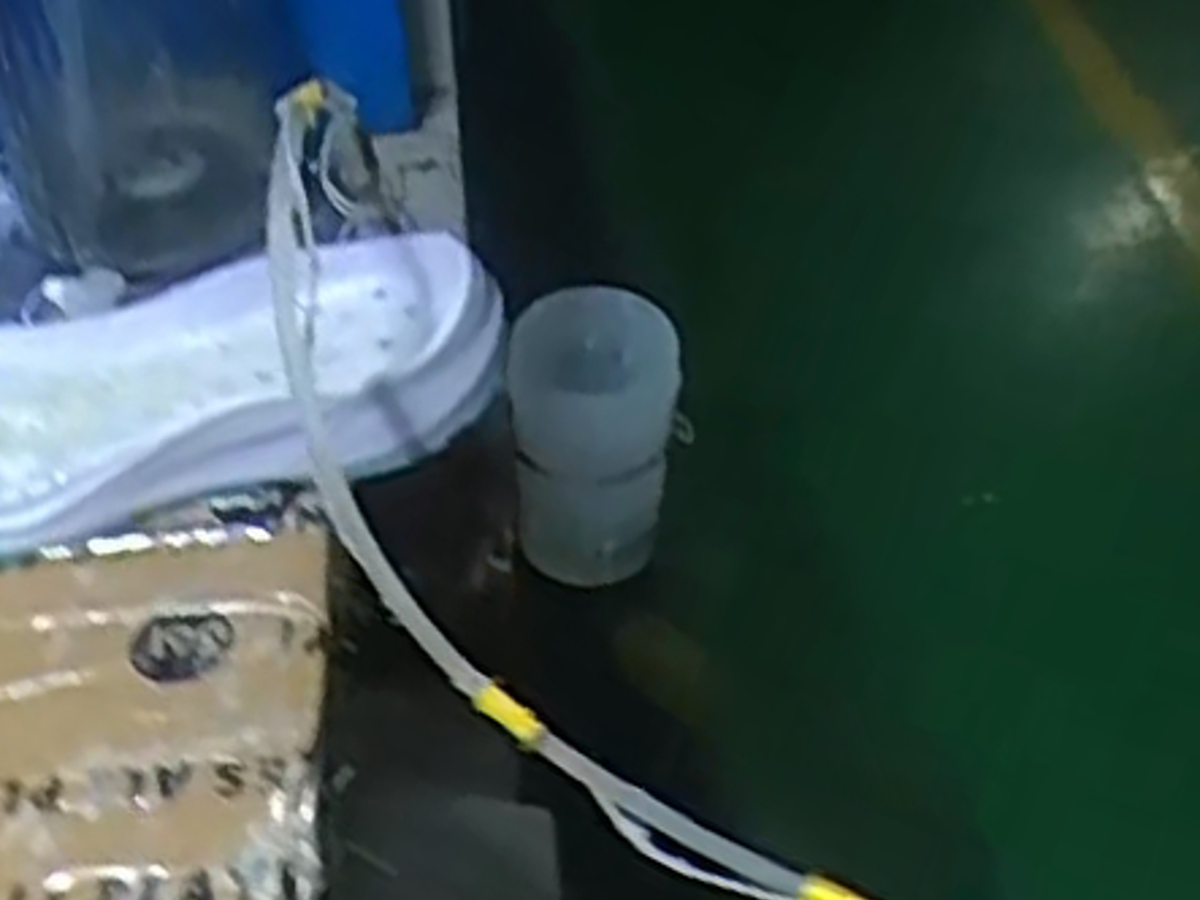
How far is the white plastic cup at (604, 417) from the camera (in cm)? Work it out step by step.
Edges: (593, 285), (593, 587)
Physical size ≈ 13.8 cm
Size in the image = 587 − 285 = 302 px
Focal length ≈ 1600 px
Distance from the camera = focal length × physical size / size in the image = 1600 × 13.8 / 302 = 73.1 cm
